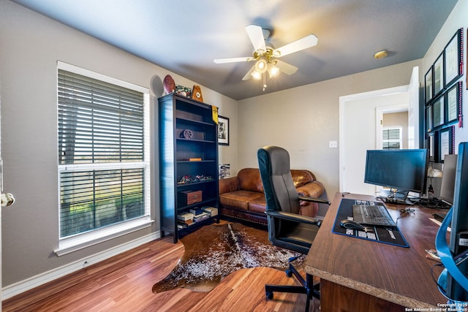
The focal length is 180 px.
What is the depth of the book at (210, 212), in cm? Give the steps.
Edge pixels: (202, 208), (217, 208)
Physical size ≈ 25.7 cm
Apparent size = 217 − 202 = 15 px
Depth = focal length × physical size / apparent size = 180 × 25.7 / 15 = 308.4 cm
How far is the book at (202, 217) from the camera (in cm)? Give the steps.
Edge pixels: (193, 220), (209, 214)
Physical size ≈ 26.8 cm
Apparent size = √((209 − 193)² + (220 − 214)²) = 17 px
Depth = focal length × physical size / apparent size = 180 × 26.8 / 17 = 283.8 cm
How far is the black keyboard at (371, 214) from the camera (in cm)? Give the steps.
Edge pixels: (353, 218), (395, 221)
Physical size ≈ 27.0 cm
Apparent size = √((395 − 353)² + (221 − 218)²) = 42 px
Depth = focal length × physical size / apparent size = 180 × 27.0 / 42 = 115.7 cm
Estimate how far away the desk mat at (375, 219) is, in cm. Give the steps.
Edge pixels: (331, 230), (409, 245)
Physical size ≈ 39.7 cm
Apparent size = √((409 − 331)² + (245 − 230)²) = 79 px
Depth = focal length × physical size / apparent size = 180 × 39.7 / 79 = 90.5 cm
